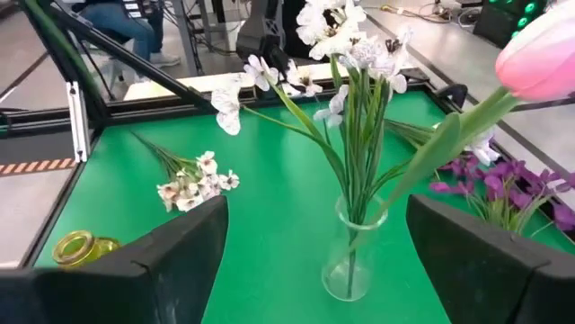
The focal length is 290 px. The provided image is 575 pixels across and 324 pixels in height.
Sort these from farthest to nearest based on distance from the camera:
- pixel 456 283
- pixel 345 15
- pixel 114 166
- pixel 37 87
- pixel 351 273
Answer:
pixel 37 87 > pixel 114 166 > pixel 351 273 > pixel 345 15 > pixel 456 283

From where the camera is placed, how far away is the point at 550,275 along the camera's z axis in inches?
2.13

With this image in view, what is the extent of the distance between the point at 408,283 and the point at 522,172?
0.242 m

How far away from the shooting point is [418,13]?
338.8 centimetres

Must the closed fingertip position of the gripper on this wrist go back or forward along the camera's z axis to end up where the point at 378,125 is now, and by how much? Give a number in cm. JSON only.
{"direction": "forward", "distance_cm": 11.8}

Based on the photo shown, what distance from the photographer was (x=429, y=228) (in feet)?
0.297

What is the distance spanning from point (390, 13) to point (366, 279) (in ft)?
12.501

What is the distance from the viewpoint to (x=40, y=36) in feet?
1.588

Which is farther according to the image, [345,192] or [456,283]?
[345,192]

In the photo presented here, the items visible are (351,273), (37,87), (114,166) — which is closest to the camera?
(351,273)

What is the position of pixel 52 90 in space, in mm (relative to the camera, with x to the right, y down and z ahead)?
(-1961, -579, 2415)

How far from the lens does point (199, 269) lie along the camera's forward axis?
0.259 feet

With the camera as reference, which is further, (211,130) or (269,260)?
(211,130)

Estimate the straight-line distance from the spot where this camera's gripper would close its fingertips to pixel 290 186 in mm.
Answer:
365

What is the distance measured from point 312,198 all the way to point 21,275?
0.427 m

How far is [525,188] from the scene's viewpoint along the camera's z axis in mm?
415

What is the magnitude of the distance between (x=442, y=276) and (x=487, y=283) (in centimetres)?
1.8

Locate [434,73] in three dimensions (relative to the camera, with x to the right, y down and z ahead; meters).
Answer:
(1.234, -0.716, 2.400)

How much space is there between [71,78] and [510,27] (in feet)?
11.070

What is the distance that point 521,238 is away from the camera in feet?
0.226

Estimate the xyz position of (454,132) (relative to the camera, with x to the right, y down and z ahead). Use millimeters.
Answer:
(87, -14, 150)

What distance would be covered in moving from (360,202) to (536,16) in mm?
3394

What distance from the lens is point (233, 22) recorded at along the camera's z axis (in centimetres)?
286.8

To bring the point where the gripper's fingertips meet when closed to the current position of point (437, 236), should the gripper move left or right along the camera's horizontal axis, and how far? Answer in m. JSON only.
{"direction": "right", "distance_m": 0.035}

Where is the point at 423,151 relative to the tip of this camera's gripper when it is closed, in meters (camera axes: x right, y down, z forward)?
(0.070, -0.023, 0.061)

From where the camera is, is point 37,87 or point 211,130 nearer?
point 211,130

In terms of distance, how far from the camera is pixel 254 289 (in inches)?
13.92
